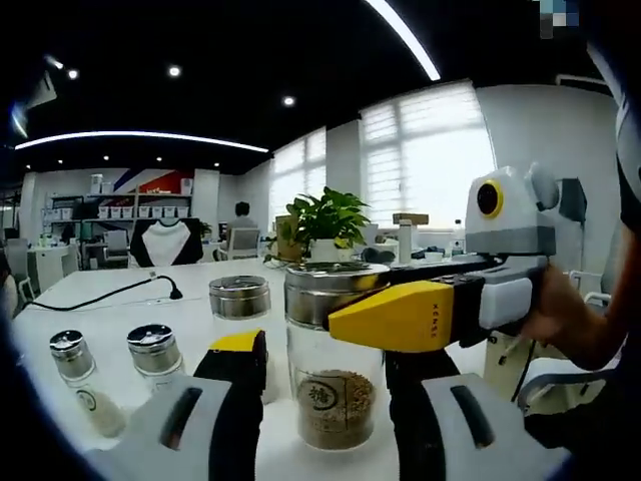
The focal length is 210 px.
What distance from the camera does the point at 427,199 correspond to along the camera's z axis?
2.12 metres

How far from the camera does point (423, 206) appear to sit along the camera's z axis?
7.069 ft

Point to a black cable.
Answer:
[110,294]

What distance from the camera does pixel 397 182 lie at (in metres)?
2.36

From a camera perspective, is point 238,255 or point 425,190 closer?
point 425,190

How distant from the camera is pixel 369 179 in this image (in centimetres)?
262.9

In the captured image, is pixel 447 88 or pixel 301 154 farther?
pixel 301 154

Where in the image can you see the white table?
[119, 311]

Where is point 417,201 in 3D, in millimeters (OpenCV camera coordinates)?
(1014, -416, 2200)

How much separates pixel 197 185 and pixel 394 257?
503.8 centimetres

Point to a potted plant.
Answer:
(325, 224)

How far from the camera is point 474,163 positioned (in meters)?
1.69

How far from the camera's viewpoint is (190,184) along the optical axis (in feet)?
13.50

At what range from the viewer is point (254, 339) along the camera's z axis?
0.313ft

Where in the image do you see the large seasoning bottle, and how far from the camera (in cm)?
(336, 356), 8.7 cm

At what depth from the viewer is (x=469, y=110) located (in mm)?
1612

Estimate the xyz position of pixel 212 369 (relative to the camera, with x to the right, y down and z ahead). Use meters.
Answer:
(-0.048, 0.055, 0.066)

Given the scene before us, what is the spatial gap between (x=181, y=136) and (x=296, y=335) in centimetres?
392.4

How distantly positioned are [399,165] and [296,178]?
195.8cm

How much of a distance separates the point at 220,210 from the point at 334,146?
3.34 m
